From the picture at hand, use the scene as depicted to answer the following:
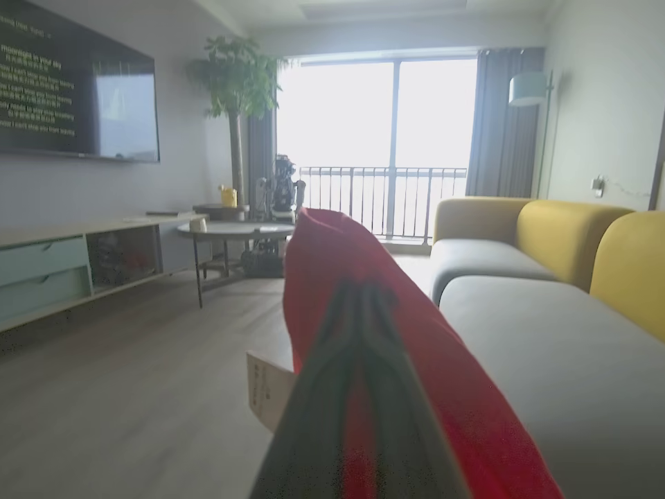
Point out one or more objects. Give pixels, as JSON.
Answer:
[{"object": "balcony window", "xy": [389, 125]}]

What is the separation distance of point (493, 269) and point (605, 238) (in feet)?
1.549

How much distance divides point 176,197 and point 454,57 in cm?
304.6

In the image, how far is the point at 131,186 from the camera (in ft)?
8.051

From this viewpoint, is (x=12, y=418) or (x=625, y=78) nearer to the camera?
(x=12, y=418)

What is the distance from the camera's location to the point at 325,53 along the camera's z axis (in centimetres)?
360.4

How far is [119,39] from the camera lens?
229.0 centimetres

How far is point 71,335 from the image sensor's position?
170.5 centimetres

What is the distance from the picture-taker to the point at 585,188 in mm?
2105

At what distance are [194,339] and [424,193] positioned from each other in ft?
9.609

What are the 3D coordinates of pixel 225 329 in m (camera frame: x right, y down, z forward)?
(-0.556, 0.420, 1.791)

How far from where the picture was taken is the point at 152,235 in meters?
2.204

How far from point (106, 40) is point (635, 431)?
2.925m

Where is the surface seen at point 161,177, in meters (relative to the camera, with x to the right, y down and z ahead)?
(-1.325, -0.555, 2.727)

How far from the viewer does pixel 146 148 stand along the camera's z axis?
8.138 ft

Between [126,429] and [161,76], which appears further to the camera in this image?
[161,76]

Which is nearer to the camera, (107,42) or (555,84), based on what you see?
(107,42)

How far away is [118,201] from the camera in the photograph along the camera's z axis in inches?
92.96
